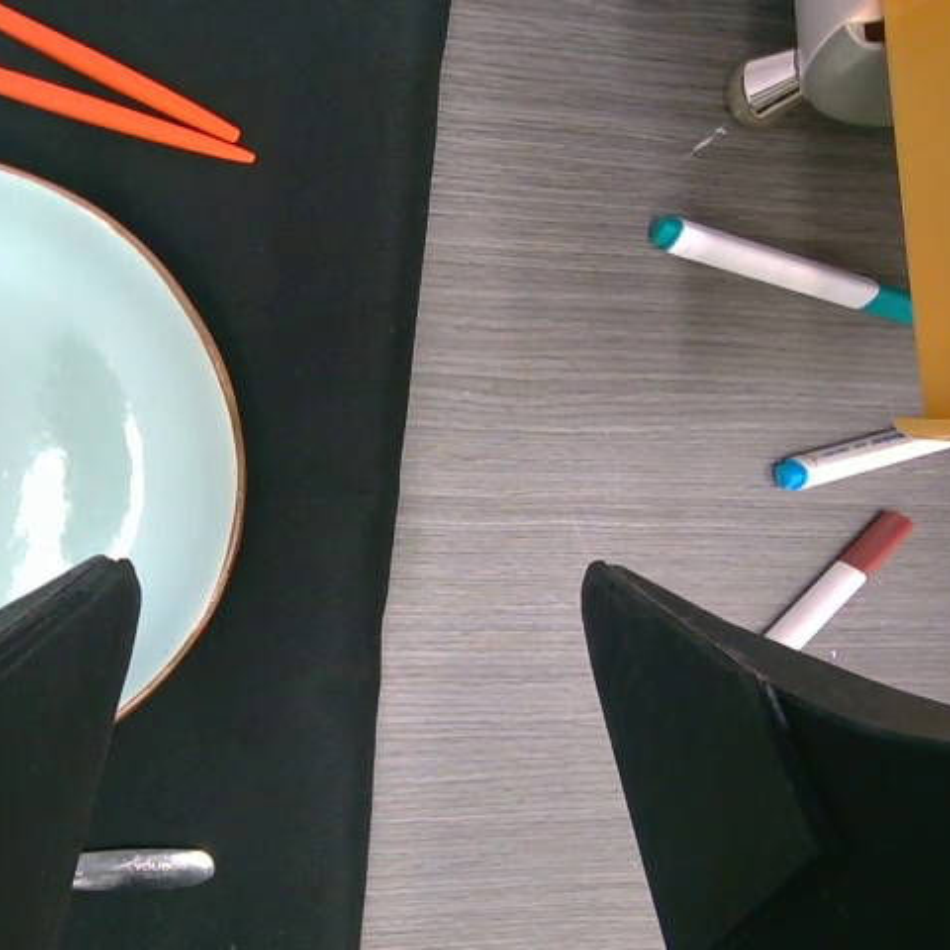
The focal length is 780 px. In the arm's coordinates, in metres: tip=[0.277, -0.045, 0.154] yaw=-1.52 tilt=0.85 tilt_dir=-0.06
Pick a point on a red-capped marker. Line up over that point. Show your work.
Red-capped marker: at (891, 529)
Where the gripper would land: (315, 517)
Offset right in the picture ≈ 0.236 m
Offset up in the picture ≈ -0.008 m
Picture right, in the arm's axes = (cos(yaw), sin(yaw)) = (cos(-1.52), sin(-1.52)) = (0.051, -0.999)
Picture up, in the arm's axes = (-sin(yaw), cos(yaw)) = (0.999, 0.051)
Move = offset right * picture right + offset up * picture up = 0.236 * (0.051, -0.999) + (-0.008) * (0.999, 0.051) = (0.004, -0.236) m
Target = tip + move = (0.277, -0.045) + (0.004, -0.236) = (0.281, -0.281) m
Length of the move = sqrt(0.004^2 + (-0.236)^2) = 0.236 m
Lined up to begin with (within 0.02 m)? 0.236 >= 0.02, so no
